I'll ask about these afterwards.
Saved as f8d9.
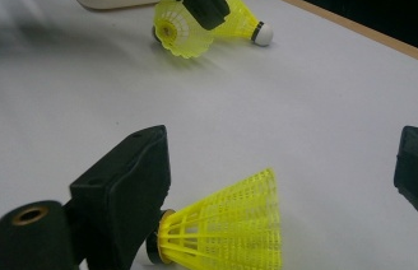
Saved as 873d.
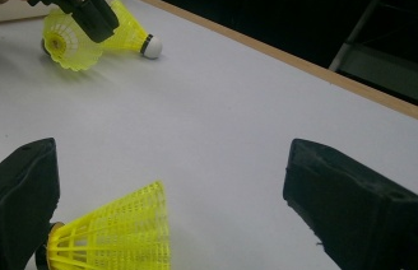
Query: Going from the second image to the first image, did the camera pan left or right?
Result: left
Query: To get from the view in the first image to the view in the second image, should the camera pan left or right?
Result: right
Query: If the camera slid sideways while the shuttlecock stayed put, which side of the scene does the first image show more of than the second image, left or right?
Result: left
